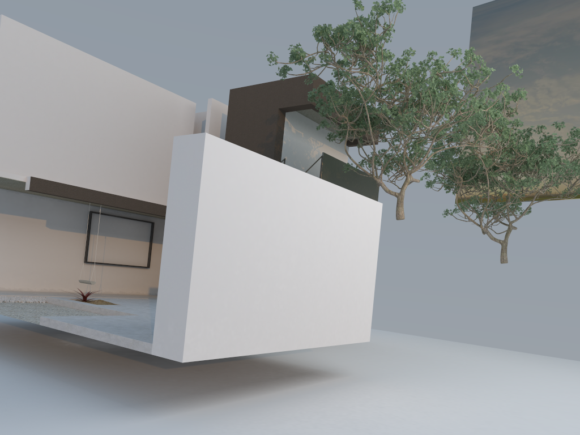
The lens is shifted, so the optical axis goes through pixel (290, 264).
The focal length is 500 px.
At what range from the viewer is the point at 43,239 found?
11.5 meters

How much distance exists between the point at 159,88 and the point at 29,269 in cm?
607

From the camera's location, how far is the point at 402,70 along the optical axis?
350 inches

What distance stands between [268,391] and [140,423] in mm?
2246

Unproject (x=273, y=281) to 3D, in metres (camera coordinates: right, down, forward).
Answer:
(-0.21, 0.21, 6.20)

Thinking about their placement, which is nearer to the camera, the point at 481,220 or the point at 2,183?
the point at 2,183

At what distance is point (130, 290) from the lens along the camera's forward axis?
13.6 meters

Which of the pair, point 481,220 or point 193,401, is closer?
point 193,401

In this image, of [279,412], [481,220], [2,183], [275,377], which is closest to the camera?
[279,412]

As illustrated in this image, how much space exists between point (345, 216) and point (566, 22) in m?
17.8

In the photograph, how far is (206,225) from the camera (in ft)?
17.1

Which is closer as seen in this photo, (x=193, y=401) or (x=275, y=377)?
(x=193, y=401)

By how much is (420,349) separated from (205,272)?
9497 mm

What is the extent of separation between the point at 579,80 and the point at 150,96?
15811 millimetres

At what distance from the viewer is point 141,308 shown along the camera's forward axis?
30.0 feet

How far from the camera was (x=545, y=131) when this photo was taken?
64.6 feet

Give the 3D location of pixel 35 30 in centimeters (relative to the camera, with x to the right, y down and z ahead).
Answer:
(-564, -518, 1108)

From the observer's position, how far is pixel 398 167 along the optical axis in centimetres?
1154

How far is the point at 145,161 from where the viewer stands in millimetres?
13686

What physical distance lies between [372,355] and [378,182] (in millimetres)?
3890

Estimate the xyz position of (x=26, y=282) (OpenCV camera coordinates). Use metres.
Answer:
(-5.95, 0.41, 11.28)

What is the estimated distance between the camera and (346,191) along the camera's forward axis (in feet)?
24.7

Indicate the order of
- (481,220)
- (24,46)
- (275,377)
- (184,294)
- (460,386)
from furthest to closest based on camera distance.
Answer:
(481,220) → (24,46) → (460,386) → (275,377) → (184,294)
